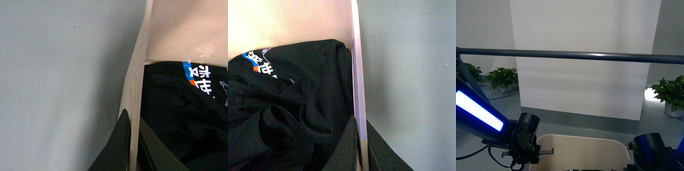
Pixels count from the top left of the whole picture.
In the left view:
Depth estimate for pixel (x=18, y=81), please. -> Pixel (x=18, y=81) sits about 11.1 inches away.
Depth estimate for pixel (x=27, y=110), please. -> Pixel (x=27, y=110) sits about 11.0 inches away.
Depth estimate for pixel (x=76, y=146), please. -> Pixel (x=76, y=146) sits about 11.0 inches away.
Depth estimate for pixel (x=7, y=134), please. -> Pixel (x=7, y=134) sits about 10.8 inches away.
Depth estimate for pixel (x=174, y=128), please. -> Pixel (x=174, y=128) sits about 9.5 inches away.
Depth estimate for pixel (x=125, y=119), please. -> Pixel (x=125, y=119) sits about 3.3 inches away.
